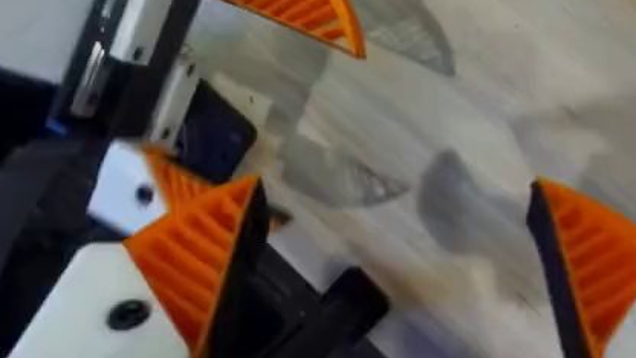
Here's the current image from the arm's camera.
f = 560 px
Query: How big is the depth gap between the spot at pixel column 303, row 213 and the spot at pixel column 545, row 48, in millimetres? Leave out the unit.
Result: 100
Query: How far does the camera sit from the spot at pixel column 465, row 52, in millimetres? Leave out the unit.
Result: 387
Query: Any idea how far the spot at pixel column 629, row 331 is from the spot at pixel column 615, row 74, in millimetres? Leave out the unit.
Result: 305
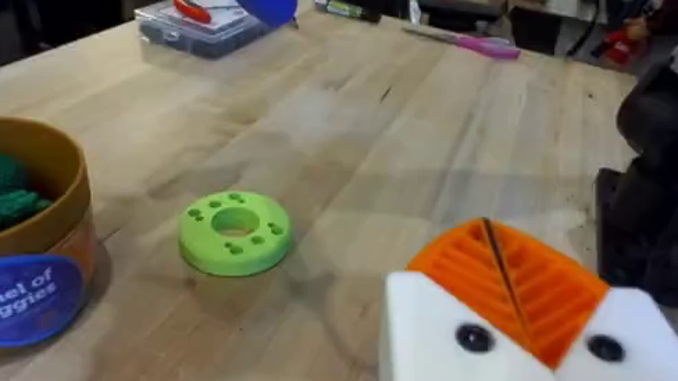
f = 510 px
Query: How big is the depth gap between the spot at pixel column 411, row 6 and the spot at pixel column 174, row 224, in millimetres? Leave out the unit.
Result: 1217
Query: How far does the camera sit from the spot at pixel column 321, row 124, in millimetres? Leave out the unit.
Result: 597
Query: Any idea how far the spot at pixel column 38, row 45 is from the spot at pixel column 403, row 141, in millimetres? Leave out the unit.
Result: 2385
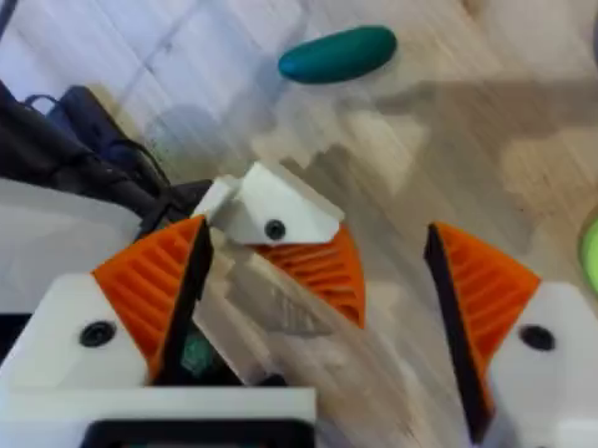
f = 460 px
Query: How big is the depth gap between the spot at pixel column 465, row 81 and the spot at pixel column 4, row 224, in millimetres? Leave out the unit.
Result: 168
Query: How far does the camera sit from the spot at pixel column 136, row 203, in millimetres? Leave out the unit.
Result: 250
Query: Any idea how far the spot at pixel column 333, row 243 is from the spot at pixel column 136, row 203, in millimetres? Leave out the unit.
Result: 109
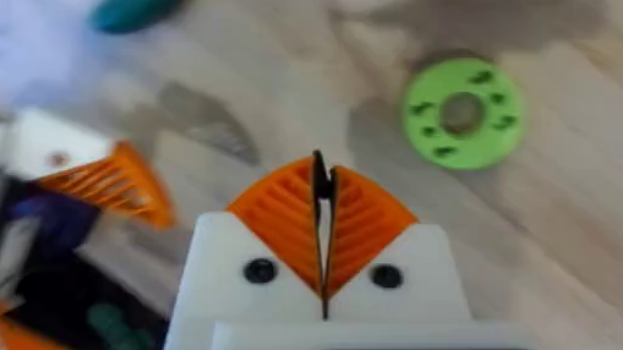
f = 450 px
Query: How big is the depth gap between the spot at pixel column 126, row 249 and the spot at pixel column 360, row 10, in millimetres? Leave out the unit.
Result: 109
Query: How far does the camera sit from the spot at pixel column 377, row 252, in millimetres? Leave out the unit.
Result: 146
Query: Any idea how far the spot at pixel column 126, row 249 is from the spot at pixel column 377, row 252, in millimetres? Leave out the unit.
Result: 382
